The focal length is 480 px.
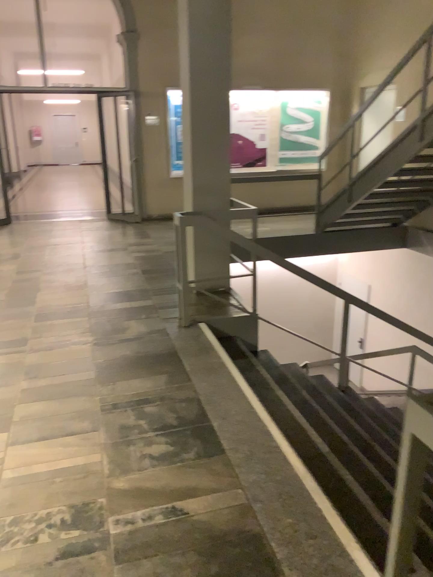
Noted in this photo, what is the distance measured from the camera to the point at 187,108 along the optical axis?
430cm

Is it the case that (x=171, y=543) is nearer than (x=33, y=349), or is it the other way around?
(x=171, y=543)

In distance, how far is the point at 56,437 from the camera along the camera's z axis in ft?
7.99

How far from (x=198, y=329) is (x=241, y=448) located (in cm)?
153

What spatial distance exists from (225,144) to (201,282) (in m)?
1.27

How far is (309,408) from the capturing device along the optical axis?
3285 millimetres

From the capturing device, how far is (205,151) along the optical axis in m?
4.31

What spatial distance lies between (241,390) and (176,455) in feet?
2.36

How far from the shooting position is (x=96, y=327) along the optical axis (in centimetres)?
383

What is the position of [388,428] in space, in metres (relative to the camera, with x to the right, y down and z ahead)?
(1.30, 1.10, 3.60)

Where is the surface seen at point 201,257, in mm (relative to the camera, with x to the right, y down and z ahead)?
(-138, -234, 4422)

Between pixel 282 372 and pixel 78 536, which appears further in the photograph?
pixel 282 372

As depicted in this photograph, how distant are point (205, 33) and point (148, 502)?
11.9ft

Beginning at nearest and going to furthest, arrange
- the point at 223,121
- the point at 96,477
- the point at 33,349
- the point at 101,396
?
the point at 96,477
the point at 101,396
the point at 33,349
the point at 223,121

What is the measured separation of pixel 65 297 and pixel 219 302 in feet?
4.79

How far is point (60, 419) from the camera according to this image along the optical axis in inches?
102

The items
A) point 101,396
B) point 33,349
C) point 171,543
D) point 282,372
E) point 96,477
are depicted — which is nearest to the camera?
point 171,543

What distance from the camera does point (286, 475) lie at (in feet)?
7.11

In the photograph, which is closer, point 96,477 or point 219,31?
point 96,477

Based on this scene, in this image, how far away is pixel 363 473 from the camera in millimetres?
2637

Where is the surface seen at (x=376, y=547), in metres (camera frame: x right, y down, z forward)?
(0.64, 1.05, 1.90)

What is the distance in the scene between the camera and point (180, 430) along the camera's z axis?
2.49 metres

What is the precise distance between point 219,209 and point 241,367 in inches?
64.8
